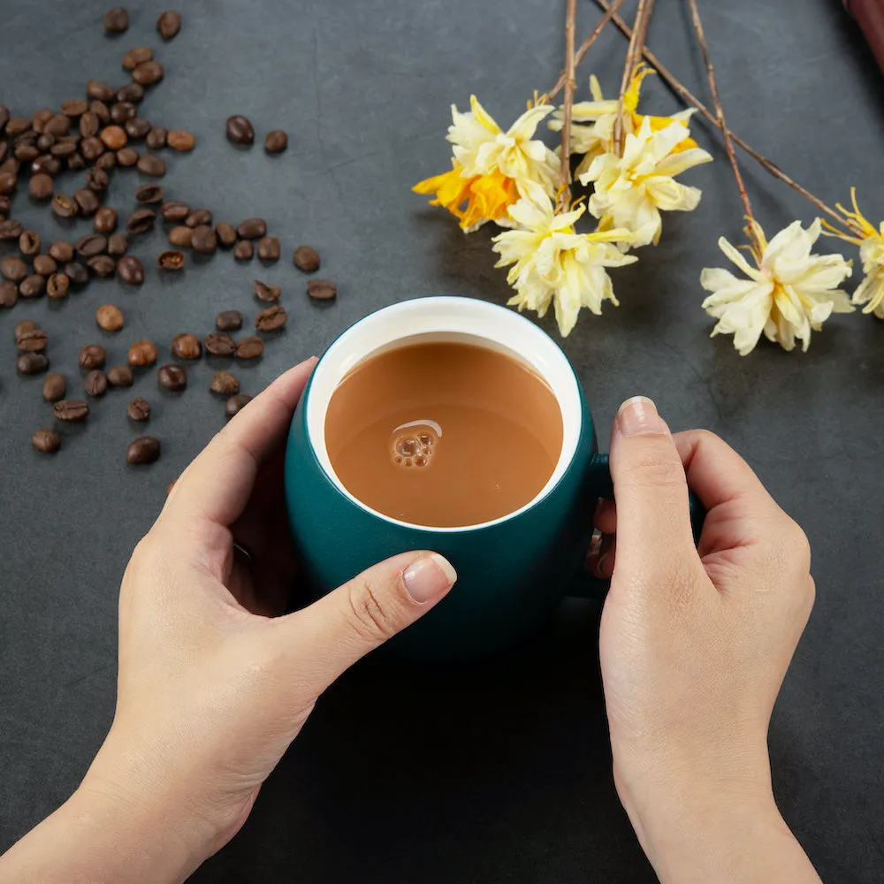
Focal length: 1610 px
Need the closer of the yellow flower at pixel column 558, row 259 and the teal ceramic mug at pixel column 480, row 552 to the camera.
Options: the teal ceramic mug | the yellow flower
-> the teal ceramic mug
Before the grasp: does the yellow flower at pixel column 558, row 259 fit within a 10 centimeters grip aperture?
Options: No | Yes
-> Yes
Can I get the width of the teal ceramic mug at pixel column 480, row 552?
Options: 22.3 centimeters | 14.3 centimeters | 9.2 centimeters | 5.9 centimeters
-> 9.2 centimeters
